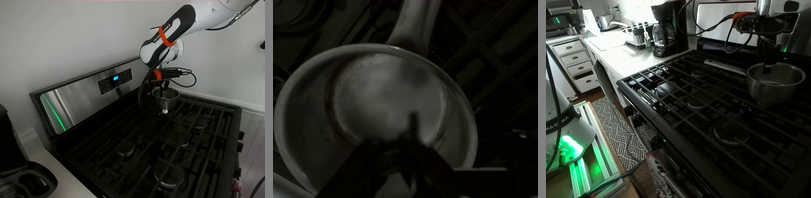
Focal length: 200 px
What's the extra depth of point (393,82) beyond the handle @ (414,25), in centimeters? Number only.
9.1
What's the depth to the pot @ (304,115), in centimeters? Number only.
17.7
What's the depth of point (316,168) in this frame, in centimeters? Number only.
18.6
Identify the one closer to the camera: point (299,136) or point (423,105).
point (299,136)
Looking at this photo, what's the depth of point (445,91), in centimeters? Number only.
20.8
